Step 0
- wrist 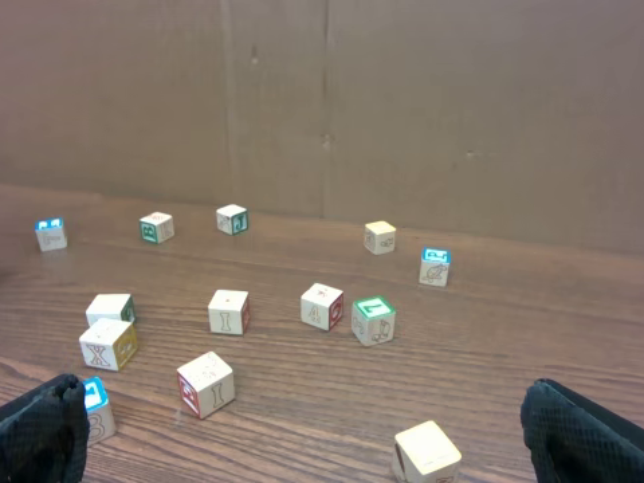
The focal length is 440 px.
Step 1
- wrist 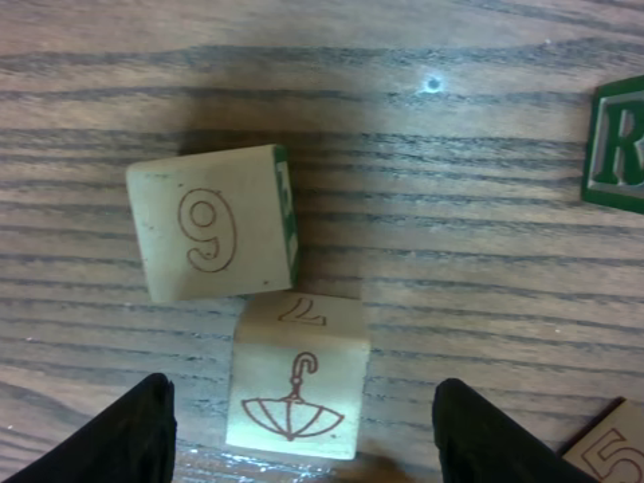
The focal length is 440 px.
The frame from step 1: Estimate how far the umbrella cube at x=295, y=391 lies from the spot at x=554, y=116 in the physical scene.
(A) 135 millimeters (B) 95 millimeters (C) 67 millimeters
(B)
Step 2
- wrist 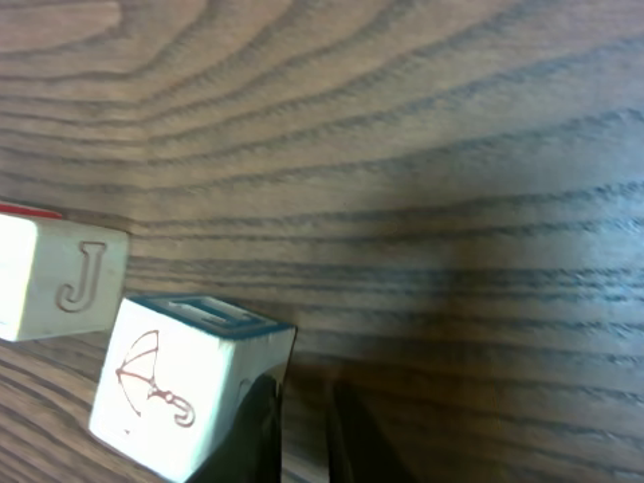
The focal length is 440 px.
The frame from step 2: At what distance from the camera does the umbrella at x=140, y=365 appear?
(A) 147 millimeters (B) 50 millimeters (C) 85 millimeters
(C)
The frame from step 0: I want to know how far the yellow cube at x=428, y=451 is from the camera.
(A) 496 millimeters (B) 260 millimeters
(B)
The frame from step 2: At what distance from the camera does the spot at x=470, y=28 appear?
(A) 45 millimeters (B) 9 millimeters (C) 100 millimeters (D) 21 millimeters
(C)
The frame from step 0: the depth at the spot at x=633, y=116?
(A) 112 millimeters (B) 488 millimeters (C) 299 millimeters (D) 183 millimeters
(B)
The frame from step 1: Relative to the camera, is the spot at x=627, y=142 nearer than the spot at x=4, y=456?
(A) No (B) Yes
(B)
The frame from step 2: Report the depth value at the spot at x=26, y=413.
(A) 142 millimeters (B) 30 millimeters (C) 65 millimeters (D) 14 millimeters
(A)
